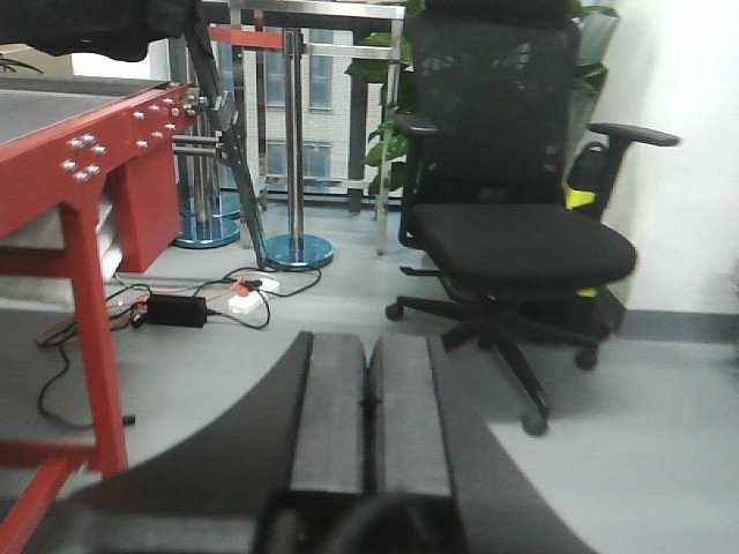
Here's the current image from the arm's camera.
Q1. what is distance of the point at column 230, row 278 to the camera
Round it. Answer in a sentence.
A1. The point at column 230, row 278 lies at roughly 207 centimeters from the camera.

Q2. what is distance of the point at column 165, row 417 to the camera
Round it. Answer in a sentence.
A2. The point at column 165, row 417 lies at roughly 141 centimeters from the camera.

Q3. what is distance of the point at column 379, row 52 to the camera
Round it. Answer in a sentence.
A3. The point at column 379, row 52 lies at roughly 211 centimeters from the camera.

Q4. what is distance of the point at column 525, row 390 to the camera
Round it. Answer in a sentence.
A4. The point at column 525, row 390 lies at roughly 156 centimeters from the camera.

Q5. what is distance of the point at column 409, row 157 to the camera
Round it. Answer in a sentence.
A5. The point at column 409, row 157 lies at roughly 141 centimeters from the camera.

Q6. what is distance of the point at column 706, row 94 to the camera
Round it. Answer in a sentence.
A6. The point at column 706, row 94 lies at roughly 155 centimeters from the camera.

